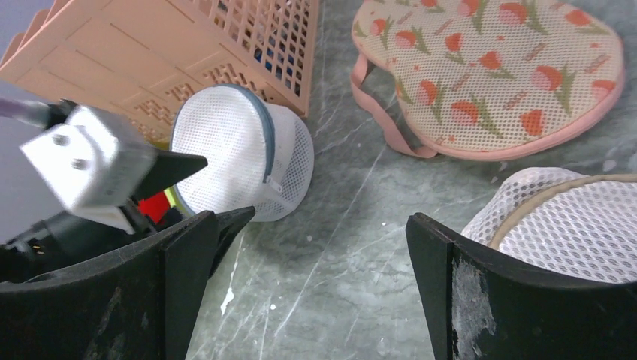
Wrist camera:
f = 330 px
farthest of the surface at (370, 238) and the surface at (73, 258) ... the surface at (370, 238)
camera range to the surface at (578, 61) ... 266 millimetres
shallower of the surface at (524, 309) and the surface at (275, 82) ... the surface at (524, 309)
nearest to cam (the surface at (293, 62)|the surface at (602, 316)) ... the surface at (602, 316)
